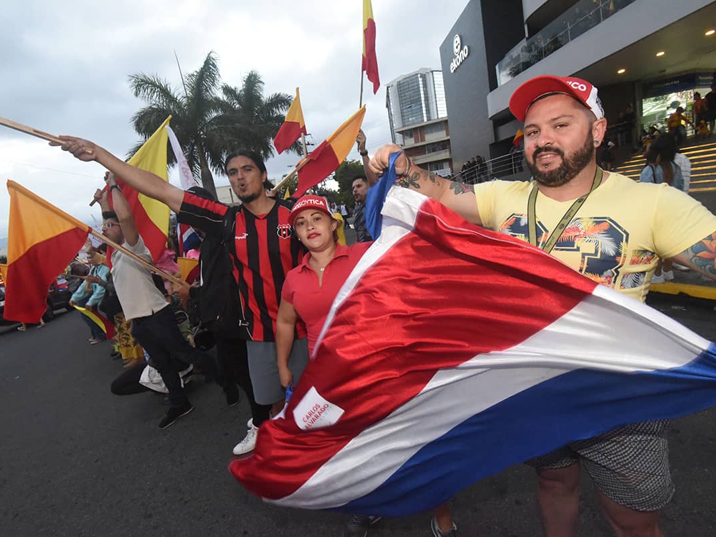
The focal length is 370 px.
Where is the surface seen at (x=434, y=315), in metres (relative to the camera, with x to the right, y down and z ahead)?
(0.31, 0.19, 1.49)

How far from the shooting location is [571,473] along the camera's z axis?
1.63 m

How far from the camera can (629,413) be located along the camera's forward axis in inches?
52.8

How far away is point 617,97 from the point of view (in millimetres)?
16504

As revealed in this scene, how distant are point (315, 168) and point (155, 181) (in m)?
1.56

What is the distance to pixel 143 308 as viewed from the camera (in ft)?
12.2

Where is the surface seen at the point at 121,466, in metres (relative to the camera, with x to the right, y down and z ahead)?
(-2.12, 1.77, 3.38)

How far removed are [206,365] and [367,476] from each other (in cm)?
287

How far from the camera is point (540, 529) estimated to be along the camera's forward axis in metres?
2.03

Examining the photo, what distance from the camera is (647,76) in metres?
16.0

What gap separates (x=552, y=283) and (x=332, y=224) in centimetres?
143

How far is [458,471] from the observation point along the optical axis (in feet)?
5.36

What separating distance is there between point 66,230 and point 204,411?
227 centimetres

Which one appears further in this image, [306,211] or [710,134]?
[710,134]

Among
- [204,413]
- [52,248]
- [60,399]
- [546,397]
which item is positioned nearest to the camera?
[546,397]

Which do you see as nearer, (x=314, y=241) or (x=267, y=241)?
(x=314, y=241)

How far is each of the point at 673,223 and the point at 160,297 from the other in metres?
4.03

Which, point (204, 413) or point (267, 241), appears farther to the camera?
point (204, 413)

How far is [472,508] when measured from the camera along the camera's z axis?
2.27 meters

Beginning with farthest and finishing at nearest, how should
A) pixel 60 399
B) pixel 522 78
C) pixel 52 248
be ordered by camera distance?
pixel 522 78 → pixel 60 399 → pixel 52 248

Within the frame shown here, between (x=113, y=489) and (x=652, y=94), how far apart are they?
2225cm

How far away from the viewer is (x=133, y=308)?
3693mm

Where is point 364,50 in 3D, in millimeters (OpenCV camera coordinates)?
(65, -2195, 3763)
